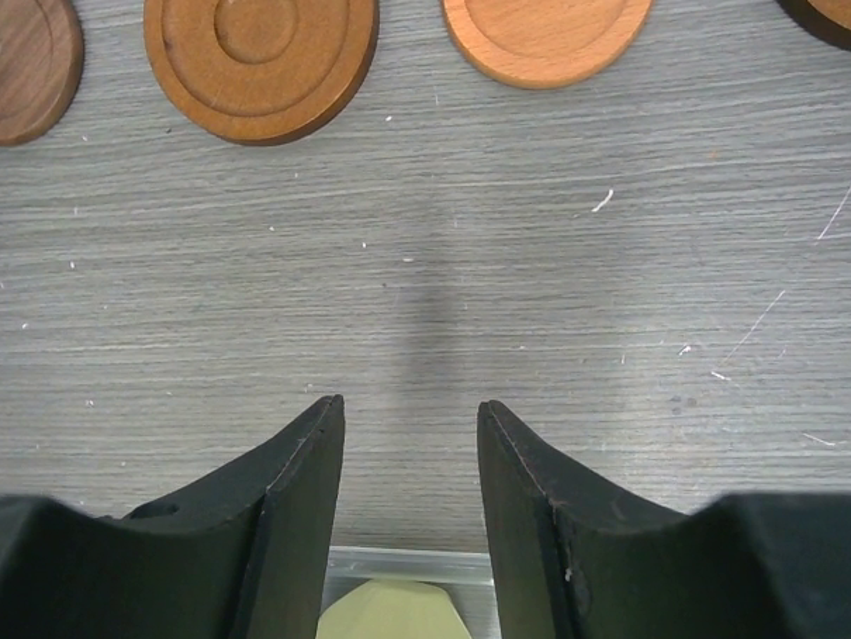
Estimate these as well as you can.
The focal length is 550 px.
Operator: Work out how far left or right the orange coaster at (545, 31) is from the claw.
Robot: 5.6 cm to the right
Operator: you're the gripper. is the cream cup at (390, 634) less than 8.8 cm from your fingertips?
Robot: No
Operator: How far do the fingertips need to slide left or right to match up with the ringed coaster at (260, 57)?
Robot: 6.9 cm to the left
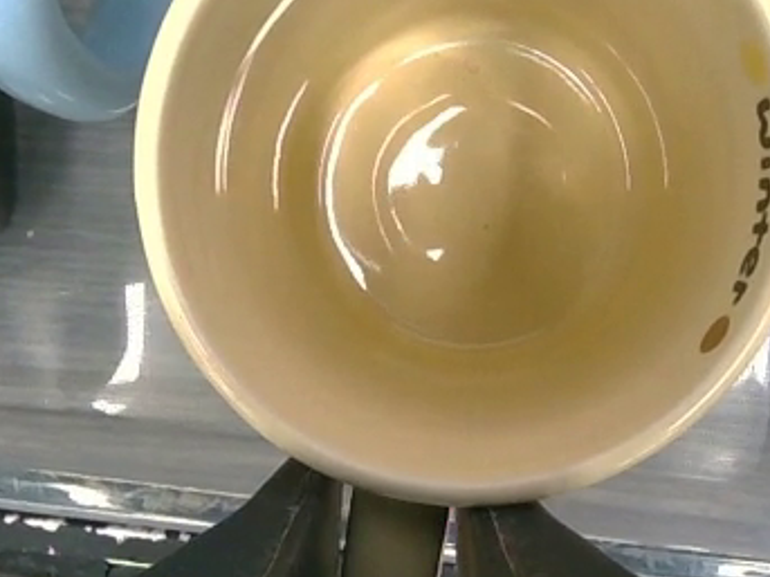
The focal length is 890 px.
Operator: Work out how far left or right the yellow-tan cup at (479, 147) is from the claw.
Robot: 1.3 cm to the right
